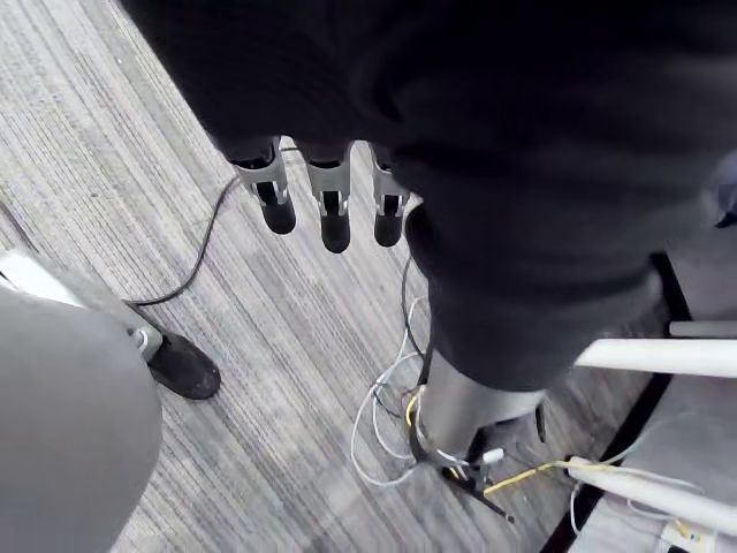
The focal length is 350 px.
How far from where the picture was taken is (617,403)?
1.042 m

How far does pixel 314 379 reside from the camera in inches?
24.50

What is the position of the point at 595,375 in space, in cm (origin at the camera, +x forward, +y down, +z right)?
(100.0, 24.7, 63.1)

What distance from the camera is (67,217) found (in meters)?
0.472

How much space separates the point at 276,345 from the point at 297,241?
0.187m

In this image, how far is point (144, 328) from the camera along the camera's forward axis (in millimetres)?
474

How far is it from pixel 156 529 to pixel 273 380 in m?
0.254

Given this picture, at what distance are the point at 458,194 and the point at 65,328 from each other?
0.618 ft

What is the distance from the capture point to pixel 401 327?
2.342ft

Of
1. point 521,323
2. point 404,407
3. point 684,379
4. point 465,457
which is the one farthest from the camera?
point 684,379

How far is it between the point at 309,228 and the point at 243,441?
0.376 metres

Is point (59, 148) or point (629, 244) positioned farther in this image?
point (59, 148)

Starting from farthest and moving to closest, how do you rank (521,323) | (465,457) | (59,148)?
(59,148)
(465,457)
(521,323)

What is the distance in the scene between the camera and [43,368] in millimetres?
130

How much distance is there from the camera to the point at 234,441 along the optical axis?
55.4 centimetres

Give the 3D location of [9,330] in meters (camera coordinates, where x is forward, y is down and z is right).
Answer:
(0.128, 0.015, -0.138)

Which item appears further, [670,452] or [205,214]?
[670,452]

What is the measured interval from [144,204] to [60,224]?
103mm

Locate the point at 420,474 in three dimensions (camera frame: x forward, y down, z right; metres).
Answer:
(0.716, 0.381, 0.089)

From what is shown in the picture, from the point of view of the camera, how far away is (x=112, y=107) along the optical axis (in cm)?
50.4

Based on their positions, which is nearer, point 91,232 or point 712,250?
point 91,232

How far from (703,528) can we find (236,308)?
0.965m

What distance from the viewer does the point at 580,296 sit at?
0.250 feet
